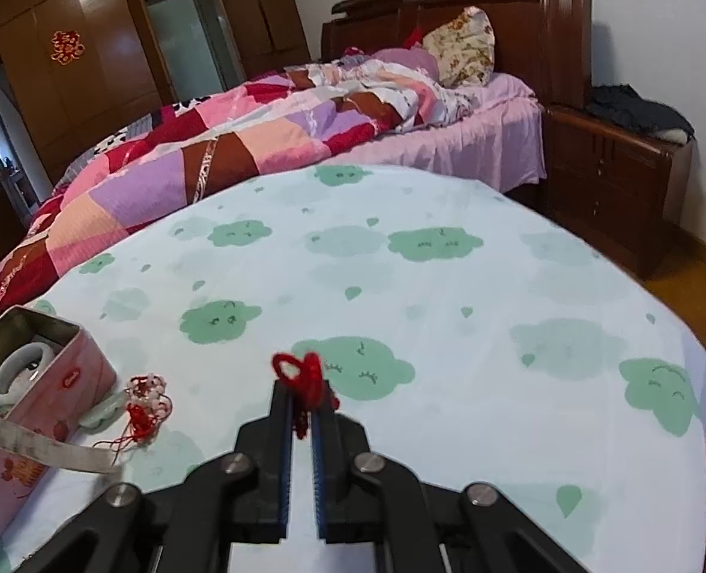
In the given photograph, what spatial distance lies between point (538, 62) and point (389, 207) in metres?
1.312

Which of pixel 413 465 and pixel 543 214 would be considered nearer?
pixel 413 465

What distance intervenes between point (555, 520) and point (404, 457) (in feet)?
0.245

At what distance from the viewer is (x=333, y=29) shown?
2217 mm

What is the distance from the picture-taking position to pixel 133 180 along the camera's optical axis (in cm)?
75.9

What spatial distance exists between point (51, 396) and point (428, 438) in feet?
0.727

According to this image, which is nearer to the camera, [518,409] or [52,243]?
[518,409]

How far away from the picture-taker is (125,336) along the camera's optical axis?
252 millimetres

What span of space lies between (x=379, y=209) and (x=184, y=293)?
0.185m

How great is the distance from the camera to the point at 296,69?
4.517 feet

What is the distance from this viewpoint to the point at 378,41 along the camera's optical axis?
6.058 ft

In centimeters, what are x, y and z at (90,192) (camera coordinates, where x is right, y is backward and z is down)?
(-66.0, -74.5, -25.2)

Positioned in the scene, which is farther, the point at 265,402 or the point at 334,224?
the point at 334,224

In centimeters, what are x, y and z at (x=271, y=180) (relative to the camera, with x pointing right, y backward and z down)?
(-9.6, -42.3, -12.9)

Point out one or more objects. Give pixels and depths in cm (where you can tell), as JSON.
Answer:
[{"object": "red cord", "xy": [303, 375]}, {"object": "wooden nightstand", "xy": [618, 170]}, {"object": "tin", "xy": [48, 412], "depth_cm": 16.0}, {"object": "round table", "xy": [427, 279], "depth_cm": 24.1}]

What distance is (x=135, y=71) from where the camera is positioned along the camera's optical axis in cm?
230.7

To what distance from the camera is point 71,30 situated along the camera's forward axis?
5.834ft

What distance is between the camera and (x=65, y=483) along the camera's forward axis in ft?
0.479
